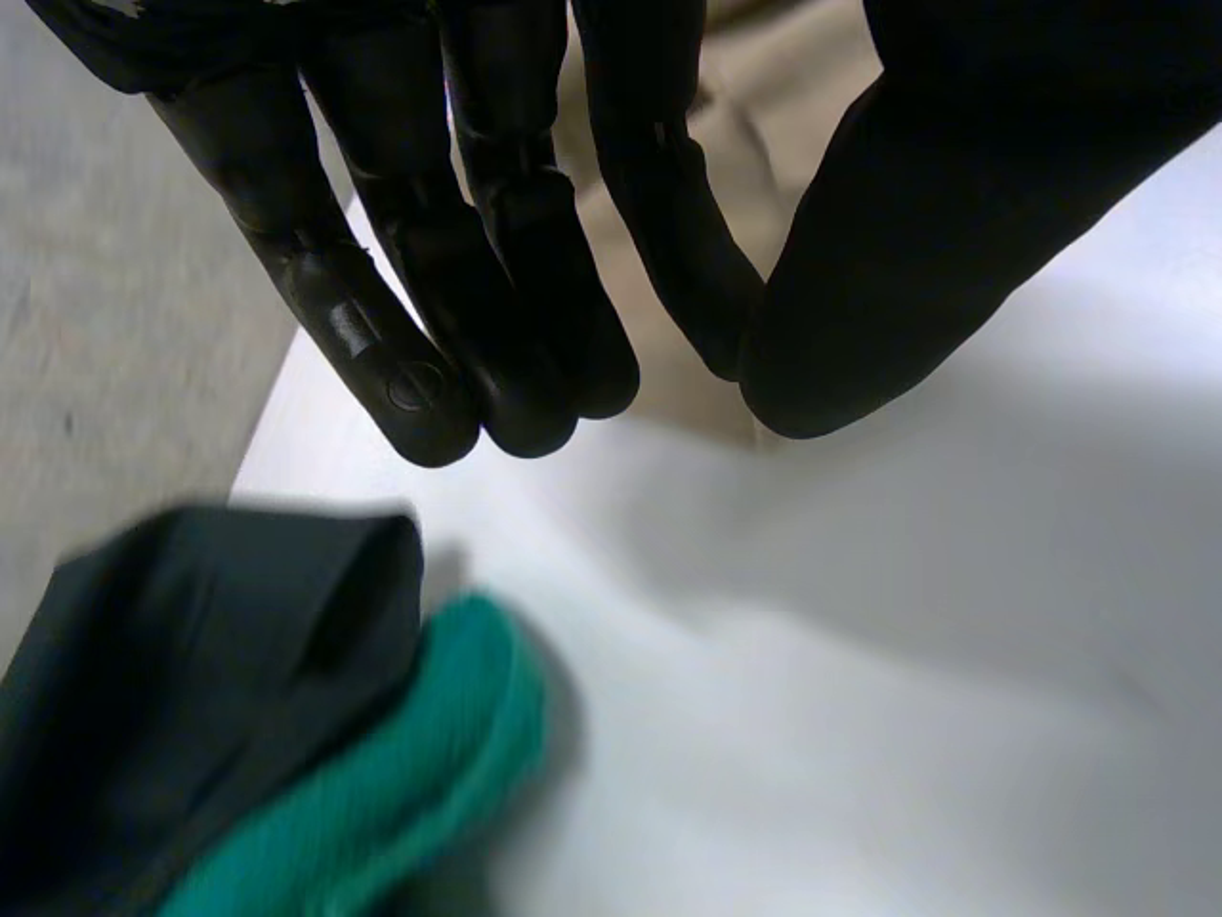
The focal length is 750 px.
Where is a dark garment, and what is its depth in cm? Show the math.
Position in the image: (214, 650)
Edges: (210, 509), (210, 841)
Span in pixels = 841 − 509 = 332 px
True span ≈ 9.1 cm
Distance from the camera = focal length × true span ÷ span in pixels = 750 × 9.1 ÷ 332 = 20.6 cm
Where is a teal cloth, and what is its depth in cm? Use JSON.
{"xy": [350, 831], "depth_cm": 17.3}
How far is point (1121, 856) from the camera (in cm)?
11.5
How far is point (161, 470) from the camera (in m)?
0.49
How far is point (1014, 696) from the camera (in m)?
0.13
